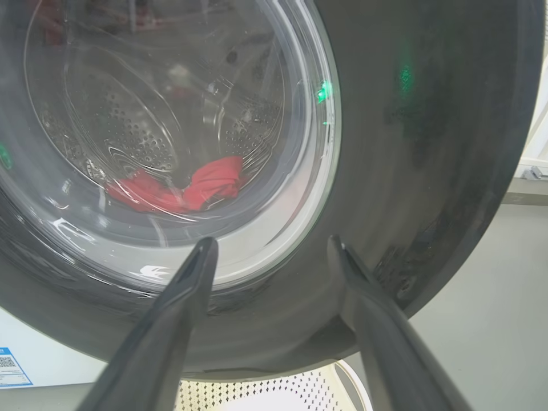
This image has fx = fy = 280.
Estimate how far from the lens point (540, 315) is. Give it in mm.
770 millimeters
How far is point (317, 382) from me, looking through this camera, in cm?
46.0 centimeters
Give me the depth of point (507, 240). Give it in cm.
109.2 centimeters
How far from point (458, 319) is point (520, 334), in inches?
6.4 inches
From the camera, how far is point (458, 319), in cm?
71.7 centimeters
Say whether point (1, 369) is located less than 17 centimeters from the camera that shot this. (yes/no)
no
